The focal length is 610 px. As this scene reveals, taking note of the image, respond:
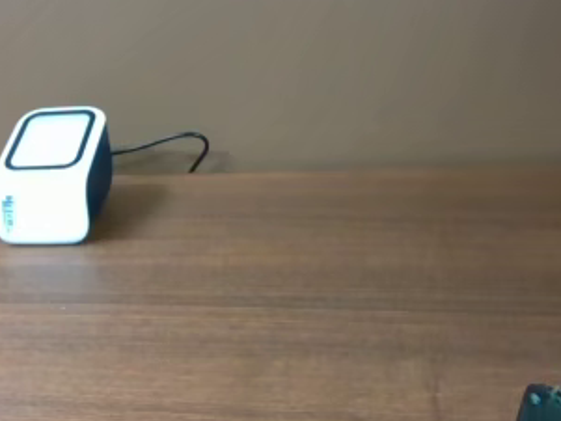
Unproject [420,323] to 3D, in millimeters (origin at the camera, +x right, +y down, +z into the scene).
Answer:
(90, 73, 405)

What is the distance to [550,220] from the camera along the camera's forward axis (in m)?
0.516

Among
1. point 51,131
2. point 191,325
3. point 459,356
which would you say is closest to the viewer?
point 459,356

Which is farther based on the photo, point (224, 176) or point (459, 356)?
point (224, 176)

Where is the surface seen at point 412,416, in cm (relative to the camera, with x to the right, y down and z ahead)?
(7.0, 11.0, 33.5)

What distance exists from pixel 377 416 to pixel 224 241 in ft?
0.704

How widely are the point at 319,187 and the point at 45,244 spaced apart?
10.21 inches

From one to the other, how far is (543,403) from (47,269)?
17.61 inches

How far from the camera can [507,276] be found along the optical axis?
17.64 inches

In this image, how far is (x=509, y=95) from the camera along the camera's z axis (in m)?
0.595

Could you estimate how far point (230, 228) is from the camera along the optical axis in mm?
526

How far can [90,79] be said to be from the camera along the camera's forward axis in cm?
59.9

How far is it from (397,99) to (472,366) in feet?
1.000

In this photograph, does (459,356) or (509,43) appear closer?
(459,356)

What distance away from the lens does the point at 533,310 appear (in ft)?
1.361

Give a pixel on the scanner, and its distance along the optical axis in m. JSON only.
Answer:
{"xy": [49, 177], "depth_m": 0.493}

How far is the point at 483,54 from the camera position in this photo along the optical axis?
576 millimetres

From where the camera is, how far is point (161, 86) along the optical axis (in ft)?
1.970
